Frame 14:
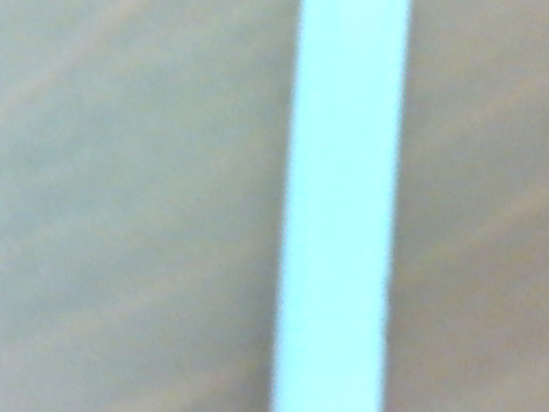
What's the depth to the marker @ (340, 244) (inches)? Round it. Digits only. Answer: 7
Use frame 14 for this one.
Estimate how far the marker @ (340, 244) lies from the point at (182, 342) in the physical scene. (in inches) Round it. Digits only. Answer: 1
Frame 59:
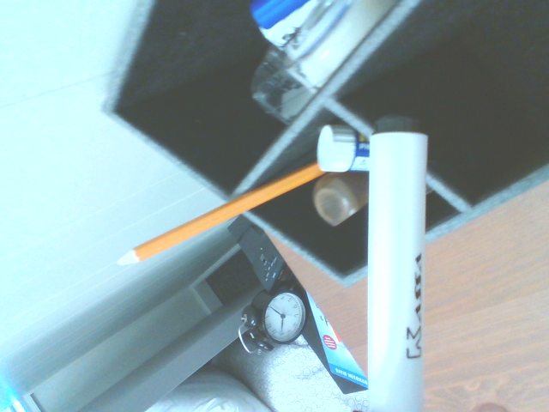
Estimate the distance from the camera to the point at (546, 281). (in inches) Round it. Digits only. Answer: 10
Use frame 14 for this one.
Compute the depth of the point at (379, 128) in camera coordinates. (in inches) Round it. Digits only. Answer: 7
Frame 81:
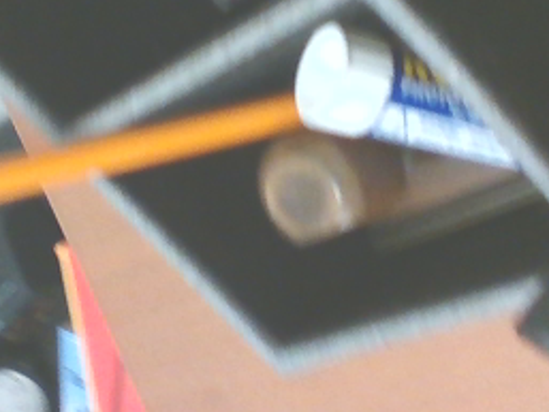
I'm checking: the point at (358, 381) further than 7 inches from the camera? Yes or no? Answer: Yes
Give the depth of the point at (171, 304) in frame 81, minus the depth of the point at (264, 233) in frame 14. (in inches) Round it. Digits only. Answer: 8
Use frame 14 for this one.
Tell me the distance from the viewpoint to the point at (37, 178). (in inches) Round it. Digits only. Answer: 7
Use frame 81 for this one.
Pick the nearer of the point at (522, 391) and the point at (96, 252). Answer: point at (522, 391)
